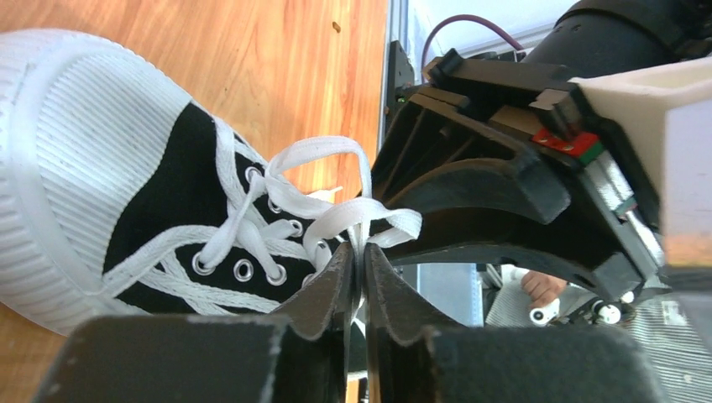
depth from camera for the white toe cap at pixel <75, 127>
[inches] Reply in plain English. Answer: From the lens, the white toe cap at pixel <75, 127> is about 4.0 in away.
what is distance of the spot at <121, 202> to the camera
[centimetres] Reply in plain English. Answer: Looking through the camera, the spot at <121, 202> is about 11.1 cm away.
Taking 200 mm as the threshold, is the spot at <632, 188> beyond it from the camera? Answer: no
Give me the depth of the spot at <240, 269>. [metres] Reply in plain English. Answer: The spot at <240, 269> appears at a camera distance of 0.142 m.
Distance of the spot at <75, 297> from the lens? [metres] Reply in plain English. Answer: The distance between the lens and the spot at <75, 297> is 0.106 m.
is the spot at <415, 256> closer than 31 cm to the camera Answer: yes
